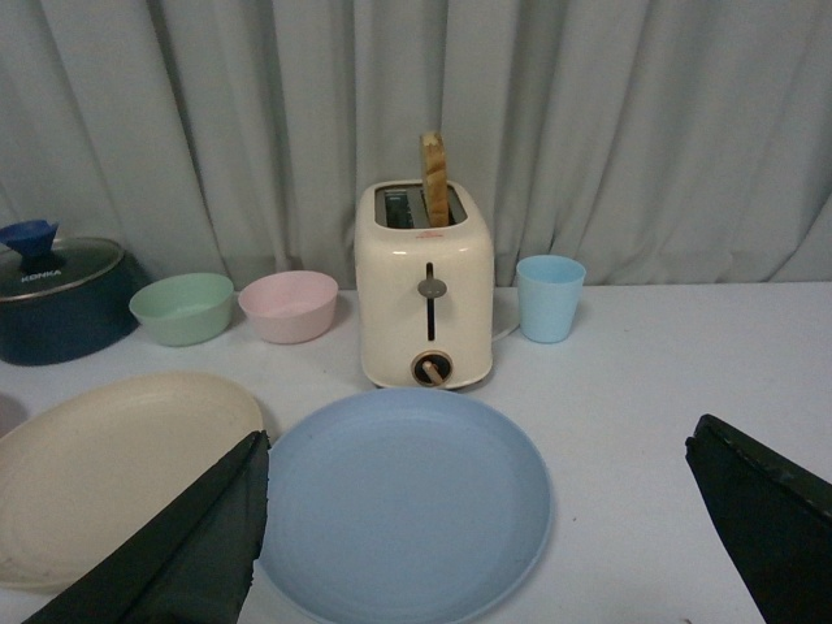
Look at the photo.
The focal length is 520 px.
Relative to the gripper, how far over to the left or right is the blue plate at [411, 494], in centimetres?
Should be 1.3 cm left.
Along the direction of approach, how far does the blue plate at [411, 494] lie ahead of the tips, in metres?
About 0.210 m, forward only.
